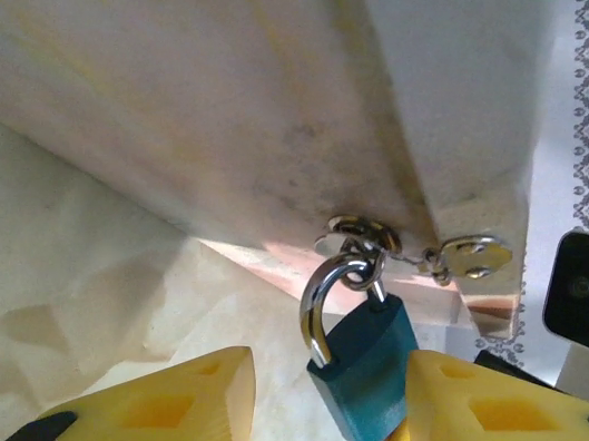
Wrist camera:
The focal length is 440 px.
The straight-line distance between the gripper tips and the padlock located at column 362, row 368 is 0.8 cm.
